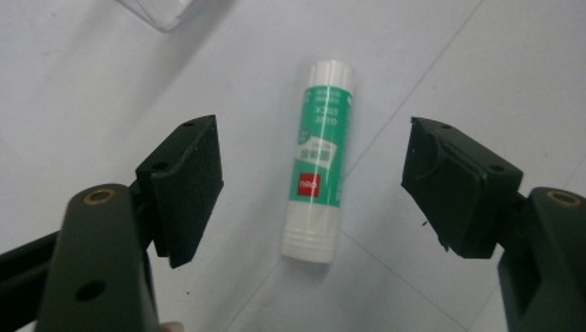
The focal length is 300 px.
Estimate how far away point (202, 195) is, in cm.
9.6
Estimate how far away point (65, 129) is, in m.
0.171
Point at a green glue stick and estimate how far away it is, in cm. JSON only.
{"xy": [310, 234], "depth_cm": 13.3}
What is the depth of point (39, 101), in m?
0.174
